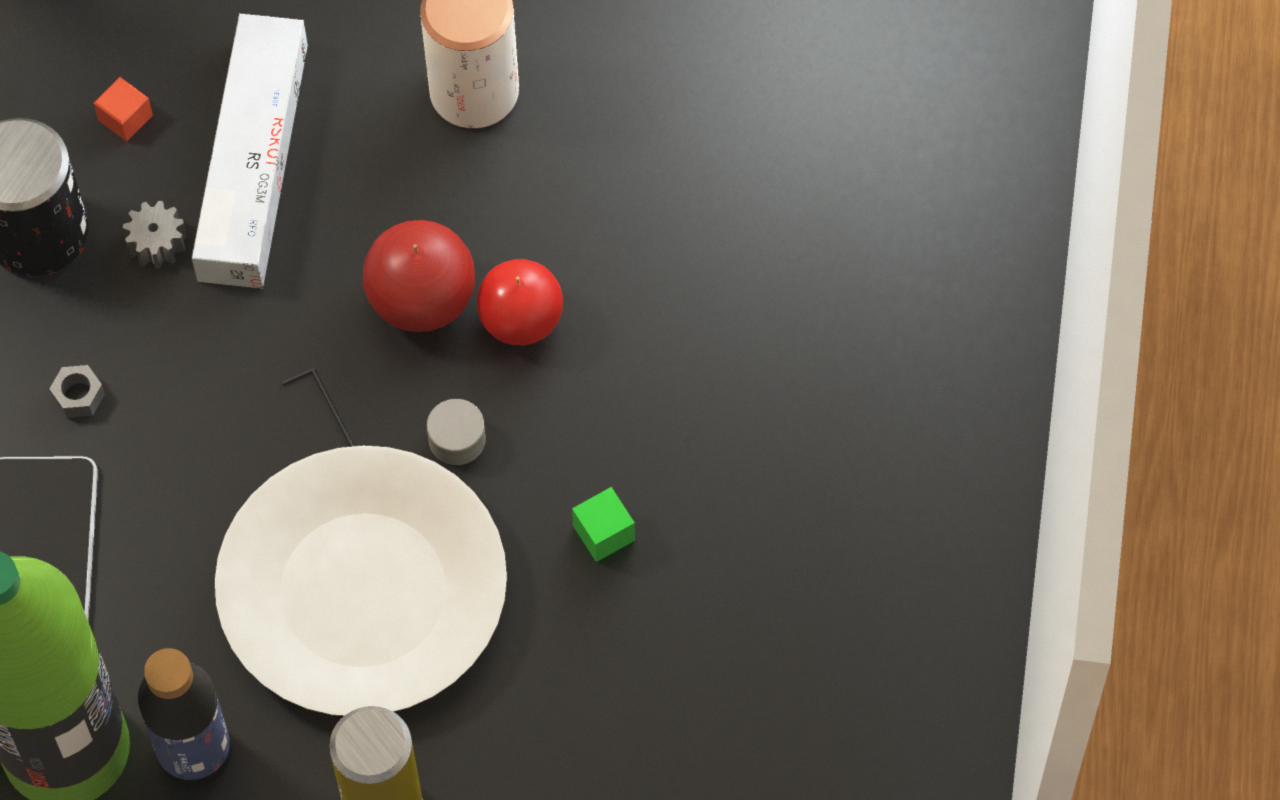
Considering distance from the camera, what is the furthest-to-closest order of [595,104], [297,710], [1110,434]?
1. [595,104]
2. [297,710]
3. [1110,434]

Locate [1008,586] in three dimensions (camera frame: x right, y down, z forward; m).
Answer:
(0.256, 0.130, 2.653)

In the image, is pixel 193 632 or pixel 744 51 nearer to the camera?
pixel 193 632

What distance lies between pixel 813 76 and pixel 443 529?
0.453 meters

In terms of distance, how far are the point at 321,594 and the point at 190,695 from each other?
0.628ft

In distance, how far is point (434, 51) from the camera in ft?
8.929

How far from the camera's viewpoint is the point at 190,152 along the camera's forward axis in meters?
2.802

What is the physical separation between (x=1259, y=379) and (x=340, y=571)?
3.689 ft

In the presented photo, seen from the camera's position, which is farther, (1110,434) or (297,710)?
(297,710)

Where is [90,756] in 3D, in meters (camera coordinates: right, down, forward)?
(-0.364, 0.236, 2.529)

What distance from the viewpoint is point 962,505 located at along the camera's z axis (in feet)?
8.788

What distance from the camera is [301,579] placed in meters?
2.655

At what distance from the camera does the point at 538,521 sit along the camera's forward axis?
2676 millimetres

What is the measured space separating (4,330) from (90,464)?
130 mm

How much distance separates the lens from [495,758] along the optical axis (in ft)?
8.537

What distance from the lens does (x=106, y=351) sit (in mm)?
2734

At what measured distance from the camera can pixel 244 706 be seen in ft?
8.594
